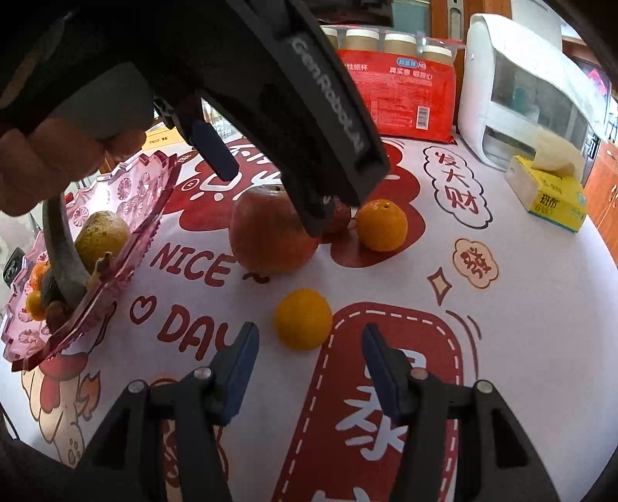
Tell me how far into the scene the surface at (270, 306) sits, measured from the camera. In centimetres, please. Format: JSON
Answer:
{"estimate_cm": 15.8}
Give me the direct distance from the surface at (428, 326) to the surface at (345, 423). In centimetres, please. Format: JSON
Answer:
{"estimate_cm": 8.1}
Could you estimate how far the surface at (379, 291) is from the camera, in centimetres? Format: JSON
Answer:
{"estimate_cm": 16.0}
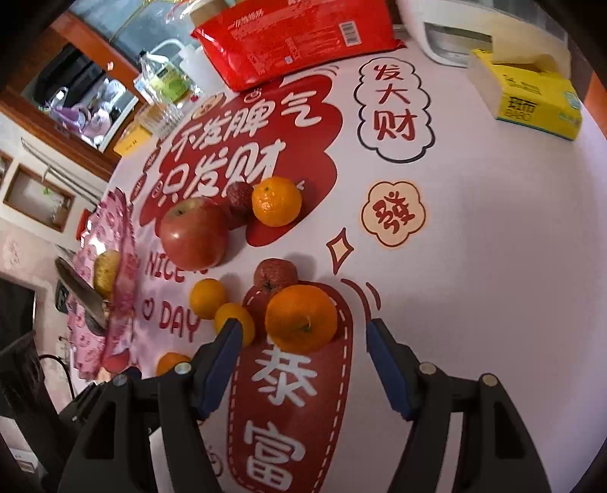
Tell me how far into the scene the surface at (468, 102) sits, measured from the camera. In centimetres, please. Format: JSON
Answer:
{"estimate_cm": 16.2}
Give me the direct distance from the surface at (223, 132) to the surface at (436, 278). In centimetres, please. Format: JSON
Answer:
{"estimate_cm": 31.9}
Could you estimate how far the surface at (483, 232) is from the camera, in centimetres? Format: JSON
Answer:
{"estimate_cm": 13.4}
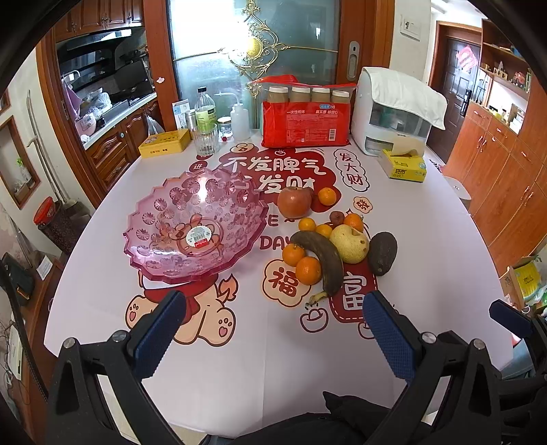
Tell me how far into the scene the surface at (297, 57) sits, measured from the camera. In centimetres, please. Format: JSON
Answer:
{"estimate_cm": 54.1}
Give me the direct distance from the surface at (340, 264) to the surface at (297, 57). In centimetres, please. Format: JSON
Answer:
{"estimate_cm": 69.5}
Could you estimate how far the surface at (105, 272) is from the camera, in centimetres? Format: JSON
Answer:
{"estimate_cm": 34.5}
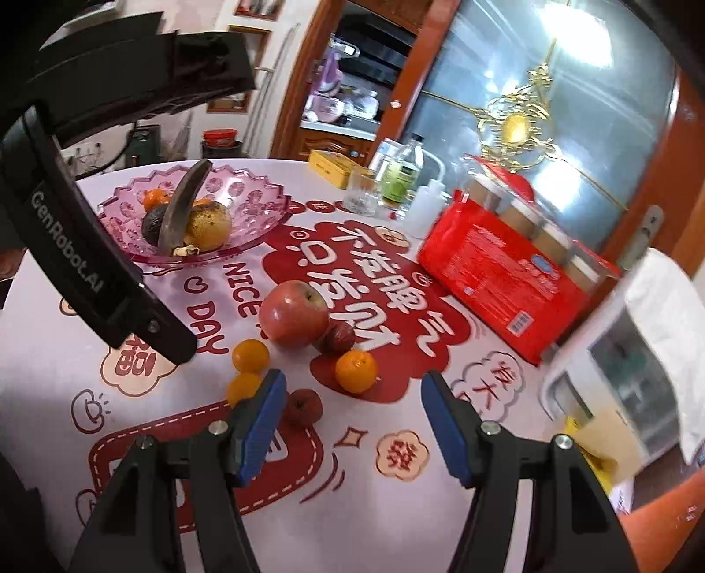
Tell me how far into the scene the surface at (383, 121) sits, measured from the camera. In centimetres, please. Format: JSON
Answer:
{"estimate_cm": 67.4}
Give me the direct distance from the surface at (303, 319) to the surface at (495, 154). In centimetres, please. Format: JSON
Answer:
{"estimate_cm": 55.7}
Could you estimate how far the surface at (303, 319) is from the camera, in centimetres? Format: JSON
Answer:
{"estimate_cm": 23.6}
